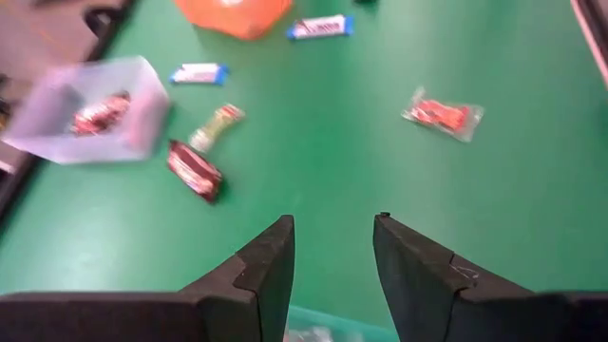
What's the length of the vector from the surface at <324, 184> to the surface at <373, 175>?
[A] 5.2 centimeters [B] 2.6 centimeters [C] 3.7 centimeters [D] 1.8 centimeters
[A] 5.2 centimeters
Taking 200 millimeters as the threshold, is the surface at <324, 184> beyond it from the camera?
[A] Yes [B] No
[A] Yes
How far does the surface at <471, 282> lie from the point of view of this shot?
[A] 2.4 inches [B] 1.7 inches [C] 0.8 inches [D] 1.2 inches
[A] 2.4 inches
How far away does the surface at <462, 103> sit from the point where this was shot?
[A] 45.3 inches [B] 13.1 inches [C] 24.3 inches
[B] 13.1 inches
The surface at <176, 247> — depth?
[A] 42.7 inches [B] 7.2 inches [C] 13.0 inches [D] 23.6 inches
[C] 13.0 inches
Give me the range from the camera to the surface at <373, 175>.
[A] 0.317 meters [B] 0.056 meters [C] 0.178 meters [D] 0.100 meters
[A] 0.317 meters
